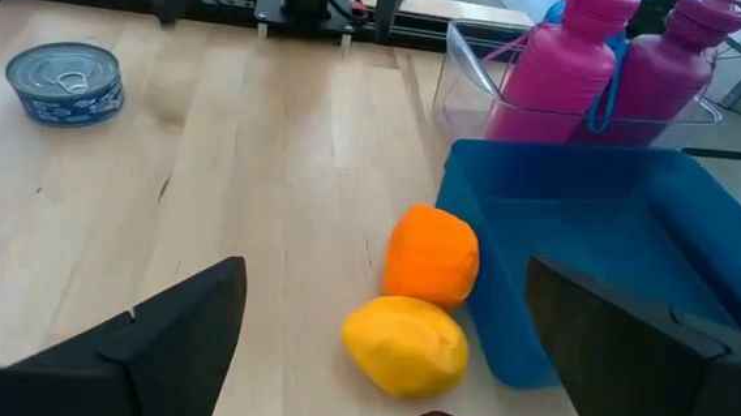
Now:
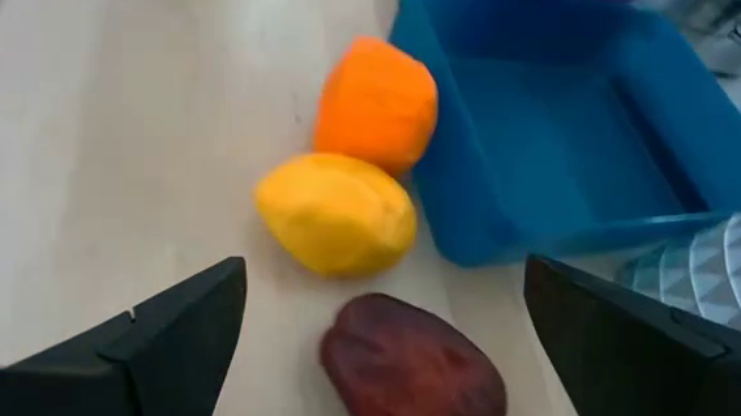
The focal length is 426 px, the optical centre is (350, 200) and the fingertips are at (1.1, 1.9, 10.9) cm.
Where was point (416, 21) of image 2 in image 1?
[457, 182]
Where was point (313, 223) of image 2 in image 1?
[386, 352]
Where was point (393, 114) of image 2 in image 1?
[443, 264]
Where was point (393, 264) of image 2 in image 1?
[452, 387]
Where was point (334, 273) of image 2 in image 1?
[404, 395]
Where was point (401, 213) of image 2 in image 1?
[454, 344]
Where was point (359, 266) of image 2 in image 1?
[424, 389]
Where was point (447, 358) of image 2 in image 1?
out of view
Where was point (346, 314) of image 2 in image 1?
out of view
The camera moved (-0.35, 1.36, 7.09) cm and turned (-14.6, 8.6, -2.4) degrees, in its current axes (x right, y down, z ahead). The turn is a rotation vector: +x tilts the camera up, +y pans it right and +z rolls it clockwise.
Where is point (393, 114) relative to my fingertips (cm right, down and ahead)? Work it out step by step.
In image 1: (443, 264)
Lens distortion: small
Without the rotation = (443, 264) rotated by (14.6, -8.6, 2.4) degrees = (377, 157)
Shift in y = 157 - 114 = 43 px
Pixels from centre = 157 - 200 = -43 px
Depth = (focal length · move down - pixels from centre · move ahead) / shift = (426 · 1.36 - (-43) · 7.09) / 43 = (579.36 - (-304.87)) / 43 = 884.23 / 43 = 20.6 cm
Right of the camera = (x - centre x) · depth / focal length = (393 - 350) · 20.6 / 426 = 2.1 cm
Down from the camera = (y - centre y) · depth / focal length = (114 - 200) · 20.6 / 426 = -4.2 cm
From the fingertips = (right, down, depth) - fingertips = (2.1, -4.2, 20.6) - (1.1, 1.9, 10.9) = (1.0, -6.1, 9.7) cm
Would the fingertips close on that exact spot? no
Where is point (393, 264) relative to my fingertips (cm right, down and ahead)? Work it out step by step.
In image 1: (452, 387)
Lens distortion: small
Without the rotation = (452, 387) rotated by (14.6, -8.6, 2.4) degrees = (376, 268)
Shift in x = 376 - 393 = -17 px
Pixels from centre = 376 - 350 = 26 px
Depth = (focal length · move right - pixels from centre · move ahead) / shift = (426 · (-0.35) - 26 · 7.09) / (-17) = (-149.1 - 184.34) / (-17) = -333.44 / (-17) = 19.6 cm
Right of the camera = (x - centre x) · depth / focal length = (393 - 350) · 19.6 / 426 = 2.0 cm
Down from the camera = (y - centre y) · depth / focal length = (264 - 200) · 19.6 / 426 = 2.9 cm
From the fingertips = (right, down, depth) - fingertips = (2.0, 2.9, 19.6) - (1.1, 1.9, 10.9) = (0.9, 1.0, 8.7) cm
Would the fingertips close on that exact spot? no
